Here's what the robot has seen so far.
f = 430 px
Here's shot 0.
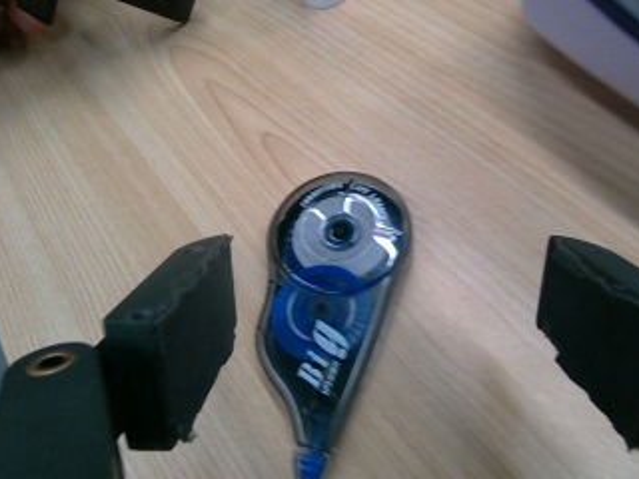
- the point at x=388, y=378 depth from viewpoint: 13 centimetres
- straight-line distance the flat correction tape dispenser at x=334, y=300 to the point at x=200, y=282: 6 centimetres
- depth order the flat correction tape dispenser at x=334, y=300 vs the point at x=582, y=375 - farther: the flat correction tape dispenser at x=334, y=300
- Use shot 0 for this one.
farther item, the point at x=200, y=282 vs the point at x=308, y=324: the point at x=308, y=324
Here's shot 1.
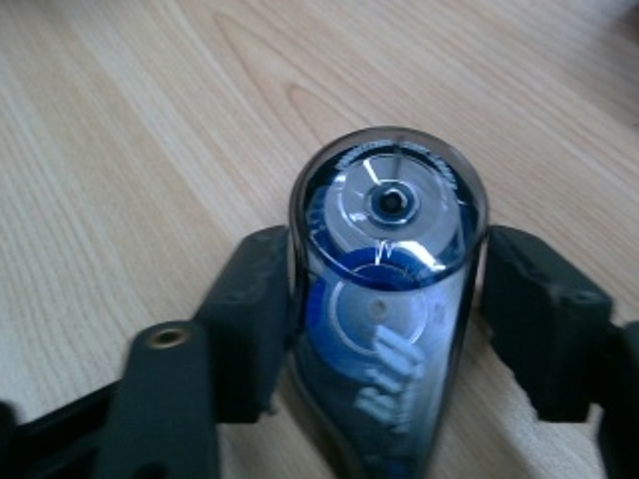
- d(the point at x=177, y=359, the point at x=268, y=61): 12 centimetres
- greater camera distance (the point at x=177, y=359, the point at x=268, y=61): the point at x=268, y=61
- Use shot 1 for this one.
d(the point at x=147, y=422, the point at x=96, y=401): 2 centimetres
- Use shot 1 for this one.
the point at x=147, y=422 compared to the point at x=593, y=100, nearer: the point at x=147, y=422
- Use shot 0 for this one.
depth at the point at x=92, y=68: 24 centimetres
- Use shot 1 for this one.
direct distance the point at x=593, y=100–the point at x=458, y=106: 5 centimetres
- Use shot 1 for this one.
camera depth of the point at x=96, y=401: 7 centimetres
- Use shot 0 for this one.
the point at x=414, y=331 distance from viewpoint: 14 centimetres
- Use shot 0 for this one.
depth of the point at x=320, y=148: 18 centimetres
